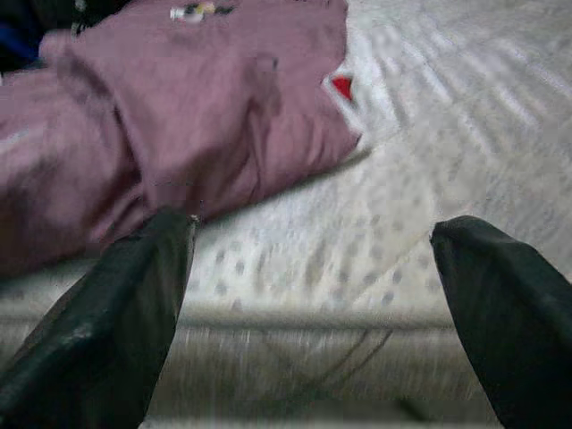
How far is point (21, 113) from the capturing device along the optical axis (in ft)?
1.08

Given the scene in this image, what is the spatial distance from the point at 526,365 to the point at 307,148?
0.23 meters

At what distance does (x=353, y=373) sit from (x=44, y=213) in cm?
18.5

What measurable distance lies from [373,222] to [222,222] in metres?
0.10

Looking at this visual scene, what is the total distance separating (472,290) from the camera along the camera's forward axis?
8.3 cm

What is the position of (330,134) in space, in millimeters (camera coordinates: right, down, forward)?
(37, -62, 297)

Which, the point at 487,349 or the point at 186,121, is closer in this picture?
the point at 487,349

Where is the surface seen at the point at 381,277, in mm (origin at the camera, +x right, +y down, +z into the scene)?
(58, 39, 218)

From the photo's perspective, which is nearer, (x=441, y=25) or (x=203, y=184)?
(x=203, y=184)

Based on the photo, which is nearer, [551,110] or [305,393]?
[305,393]

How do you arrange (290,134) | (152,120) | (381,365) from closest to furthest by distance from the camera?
1. (381,365)
2. (152,120)
3. (290,134)

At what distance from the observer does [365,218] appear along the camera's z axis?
0.849ft

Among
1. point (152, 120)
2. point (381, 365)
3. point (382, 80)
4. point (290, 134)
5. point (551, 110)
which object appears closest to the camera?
point (381, 365)

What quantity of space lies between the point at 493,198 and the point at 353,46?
0.40 metres

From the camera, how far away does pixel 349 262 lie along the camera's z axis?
0.23m

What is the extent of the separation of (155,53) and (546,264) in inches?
11.12

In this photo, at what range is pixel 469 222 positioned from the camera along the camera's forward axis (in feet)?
0.30

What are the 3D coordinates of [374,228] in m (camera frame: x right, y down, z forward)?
(0.062, 0.012, 0.251)

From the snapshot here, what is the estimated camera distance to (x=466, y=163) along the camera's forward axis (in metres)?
0.31

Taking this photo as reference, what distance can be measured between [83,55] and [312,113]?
170 mm

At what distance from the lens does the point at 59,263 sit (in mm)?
215

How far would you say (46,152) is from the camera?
0.637 ft

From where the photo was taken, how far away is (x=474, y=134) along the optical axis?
1.163 feet
